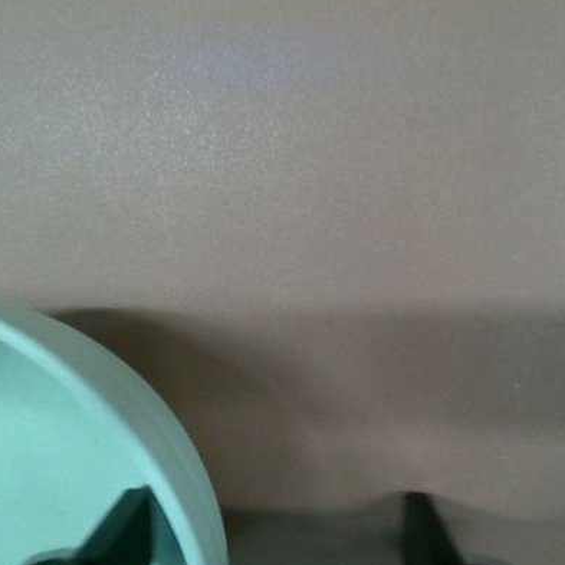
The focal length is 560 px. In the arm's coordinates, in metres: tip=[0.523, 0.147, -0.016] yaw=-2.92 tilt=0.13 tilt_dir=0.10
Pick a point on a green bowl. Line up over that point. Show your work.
Green bowl: at (5, 430)
Spot straight below the gripper: (280, 513)
Offset right in the picture ≈ -0.077 m
Offset up in the picture ≈ 0.028 m
Picture right, in the arm's axes = (cos(yaw), sin(yaw)) = (cos(-2.92), sin(-2.92)) = (-0.976, -0.220)
Picture up, in the arm's axes = (-sin(yaw), cos(yaw)) = (0.220, -0.976)
Move = offset right × picture right + offset up × picture up = -0.077 × (-0.976, -0.220) + 0.028 × (0.220, -0.976) = (0.081, -0.010) m
Goal = tip + move = (0.523, 0.147) + (0.081, -0.010) = (0.604, 0.137) m
Distance to move = √(0.081² + (-0.010)²) = 0.082 m
Already lined up (within 0.02 m)? 0.082 ≥ 0.02, so no
